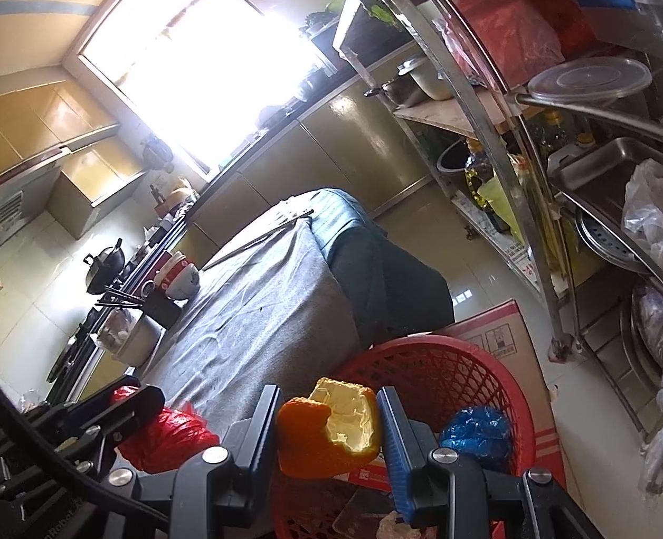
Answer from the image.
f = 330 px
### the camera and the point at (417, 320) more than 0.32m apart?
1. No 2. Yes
2. Yes

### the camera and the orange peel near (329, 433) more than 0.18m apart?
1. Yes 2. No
2. No

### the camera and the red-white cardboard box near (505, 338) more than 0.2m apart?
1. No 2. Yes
2. Yes

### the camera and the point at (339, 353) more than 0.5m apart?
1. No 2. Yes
1. No

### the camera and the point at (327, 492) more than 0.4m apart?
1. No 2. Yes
1. No

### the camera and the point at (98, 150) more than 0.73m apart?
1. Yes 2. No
1. Yes

